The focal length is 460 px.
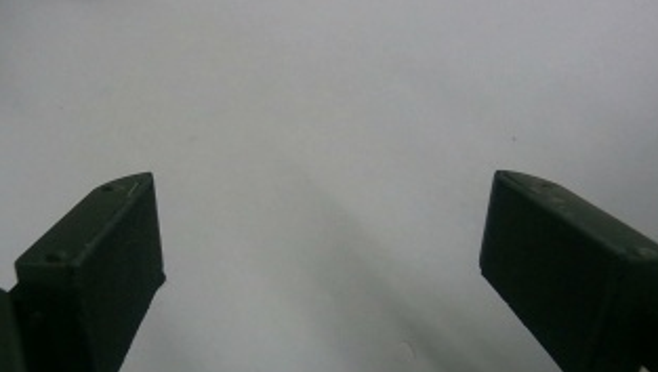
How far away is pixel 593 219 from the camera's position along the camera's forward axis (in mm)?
84

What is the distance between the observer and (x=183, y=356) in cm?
14.8

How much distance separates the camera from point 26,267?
6.5 centimetres

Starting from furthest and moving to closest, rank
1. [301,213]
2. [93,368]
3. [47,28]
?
[47,28]
[301,213]
[93,368]

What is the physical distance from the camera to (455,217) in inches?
6.37

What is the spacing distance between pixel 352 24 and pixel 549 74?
8.8 centimetres

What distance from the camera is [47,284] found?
6.5 cm

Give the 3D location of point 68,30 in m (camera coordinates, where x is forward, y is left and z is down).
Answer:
(0.250, 0.147, -0.088)

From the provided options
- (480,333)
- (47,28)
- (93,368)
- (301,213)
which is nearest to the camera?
(93,368)

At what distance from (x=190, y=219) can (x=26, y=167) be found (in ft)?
0.306

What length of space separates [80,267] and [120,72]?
0.187 m

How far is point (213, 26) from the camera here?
0.234 m

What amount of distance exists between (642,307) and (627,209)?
0.095 meters

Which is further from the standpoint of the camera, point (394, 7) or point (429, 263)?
point (394, 7)

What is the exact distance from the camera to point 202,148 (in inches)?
7.61

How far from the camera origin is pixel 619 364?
0.077m

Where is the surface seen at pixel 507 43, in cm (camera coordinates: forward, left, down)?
(20.1, -7.4, -5.9)

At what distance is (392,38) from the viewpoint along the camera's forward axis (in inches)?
8.33

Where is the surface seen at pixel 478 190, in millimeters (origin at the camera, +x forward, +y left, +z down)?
(166, -52, 2)

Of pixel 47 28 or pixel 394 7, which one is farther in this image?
pixel 47 28

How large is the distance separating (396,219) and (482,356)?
5.2 cm

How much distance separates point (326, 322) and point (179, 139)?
0.342 ft

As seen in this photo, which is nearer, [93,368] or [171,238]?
[93,368]
